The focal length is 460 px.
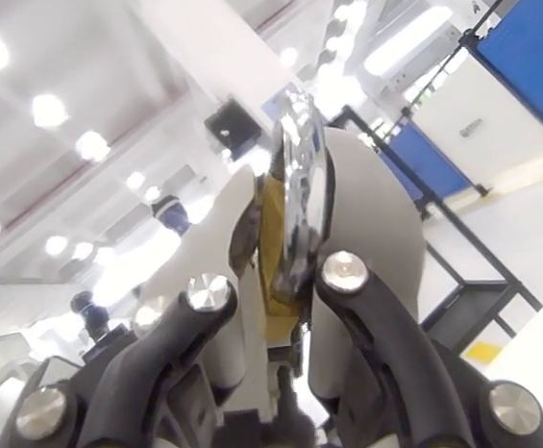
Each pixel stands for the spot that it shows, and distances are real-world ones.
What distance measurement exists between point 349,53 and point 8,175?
363.4cm

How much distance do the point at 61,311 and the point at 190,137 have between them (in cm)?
270.7

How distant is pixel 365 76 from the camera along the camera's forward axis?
5.201 metres

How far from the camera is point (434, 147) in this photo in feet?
13.617

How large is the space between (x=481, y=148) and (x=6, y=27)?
3538 mm

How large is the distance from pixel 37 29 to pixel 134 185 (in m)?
2.775

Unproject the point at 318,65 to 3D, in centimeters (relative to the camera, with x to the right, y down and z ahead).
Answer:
(53.3, -186.0, 531.2)

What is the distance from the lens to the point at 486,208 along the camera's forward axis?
4.062 m

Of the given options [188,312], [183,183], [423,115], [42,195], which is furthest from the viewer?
[183,183]

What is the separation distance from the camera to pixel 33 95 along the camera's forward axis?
330.6cm

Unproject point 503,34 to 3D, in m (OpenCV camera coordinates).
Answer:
(1.504, -1.227, 2.823)

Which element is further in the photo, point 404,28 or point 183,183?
point 183,183

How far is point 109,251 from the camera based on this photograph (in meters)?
5.917

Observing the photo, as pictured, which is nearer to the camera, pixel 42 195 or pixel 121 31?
pixel 121 31

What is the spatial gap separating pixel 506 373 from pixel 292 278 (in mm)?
537

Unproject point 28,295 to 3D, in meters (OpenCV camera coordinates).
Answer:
(-2.822, 0.828, 5.477)

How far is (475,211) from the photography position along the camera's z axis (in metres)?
4.217

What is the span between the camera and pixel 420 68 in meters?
4.979

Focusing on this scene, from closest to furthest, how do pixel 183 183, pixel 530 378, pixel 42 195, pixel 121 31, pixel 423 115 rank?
pixel 530 378
pixel 121 31
pixel 423 115
pixel 42 195
pixel 183 183

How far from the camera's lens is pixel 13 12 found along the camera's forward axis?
8.482ft

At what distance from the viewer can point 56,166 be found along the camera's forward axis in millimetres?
4300

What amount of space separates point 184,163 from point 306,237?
5.733m

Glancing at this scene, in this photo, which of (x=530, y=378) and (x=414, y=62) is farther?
(x=414, y=62)
